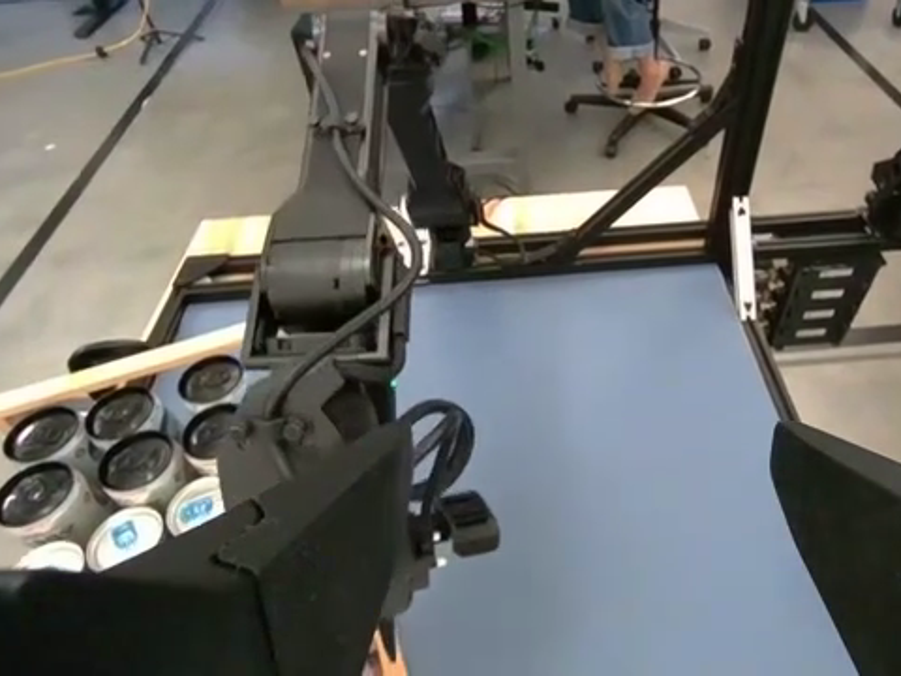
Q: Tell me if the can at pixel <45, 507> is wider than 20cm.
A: no
